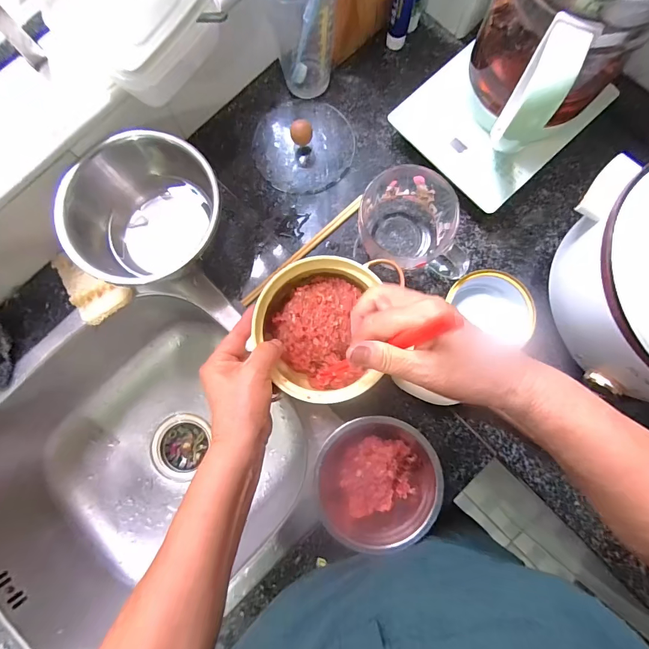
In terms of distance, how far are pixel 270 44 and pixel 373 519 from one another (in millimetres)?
601

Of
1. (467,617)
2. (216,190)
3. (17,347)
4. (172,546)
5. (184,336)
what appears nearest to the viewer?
(467,617)

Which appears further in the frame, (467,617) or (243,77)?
(243,77)

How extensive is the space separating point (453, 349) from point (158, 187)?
15.40 inches

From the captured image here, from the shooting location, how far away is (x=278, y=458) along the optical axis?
0.579 meters

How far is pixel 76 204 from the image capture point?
16.22 inches

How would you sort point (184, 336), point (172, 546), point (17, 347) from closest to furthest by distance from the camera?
1. point (172, 546)
2. point (17, 347)
3. point (184, 336)

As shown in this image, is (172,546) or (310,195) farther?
(310,195)

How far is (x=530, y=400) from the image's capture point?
0.238 meters

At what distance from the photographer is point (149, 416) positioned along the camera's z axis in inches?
23.93

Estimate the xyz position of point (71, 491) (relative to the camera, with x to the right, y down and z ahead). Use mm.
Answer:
(-402, 265, 575)

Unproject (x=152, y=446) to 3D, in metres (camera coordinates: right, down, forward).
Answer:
(-0.285, 0.203, 0.602)

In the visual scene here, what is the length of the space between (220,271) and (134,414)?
1.048ft

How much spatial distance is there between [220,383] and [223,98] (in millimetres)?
405

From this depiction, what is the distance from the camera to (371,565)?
334 mm

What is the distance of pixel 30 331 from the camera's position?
1.509ft

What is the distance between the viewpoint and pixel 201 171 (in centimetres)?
40.6

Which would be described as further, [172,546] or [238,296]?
[238,296]

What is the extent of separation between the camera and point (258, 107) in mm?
507

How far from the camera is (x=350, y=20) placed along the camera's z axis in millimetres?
493

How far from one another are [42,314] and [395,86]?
56.2 centimetres

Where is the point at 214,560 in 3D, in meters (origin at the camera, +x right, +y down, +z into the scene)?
(-0.084, 0.182, 0.278)

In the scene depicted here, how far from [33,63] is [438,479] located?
62.8cm
